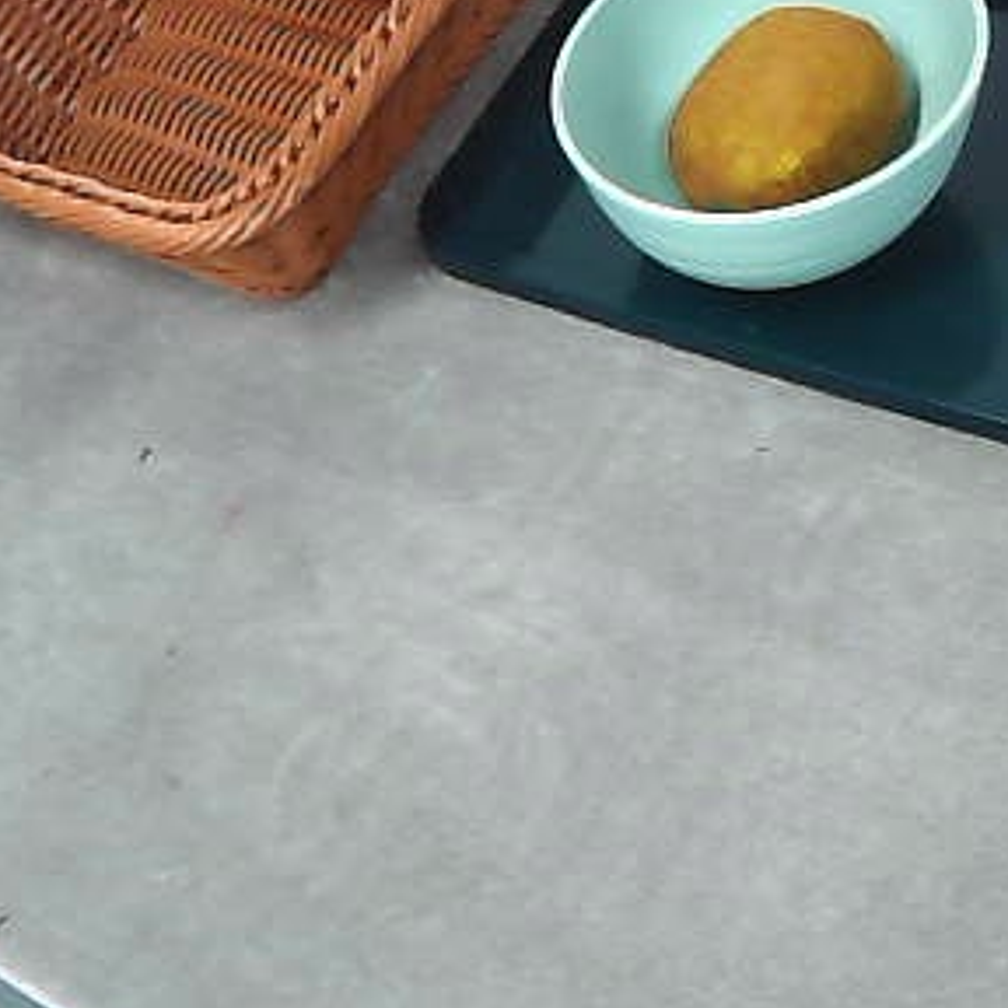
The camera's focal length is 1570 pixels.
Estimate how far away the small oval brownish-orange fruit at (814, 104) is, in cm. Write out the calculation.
True span ≈ 6.7 cm
Opposite edges: (672, 117), (909, 96)
Apparent span = √((909 − 672)² + (117 − 96)²) = 238 px
Distance = focal length × true span ÷ apparent span = 1570 × 6.7 ÷ 238 = 44.2 cm
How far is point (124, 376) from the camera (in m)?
0.52
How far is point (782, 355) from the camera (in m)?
0.45
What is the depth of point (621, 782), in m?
0.40
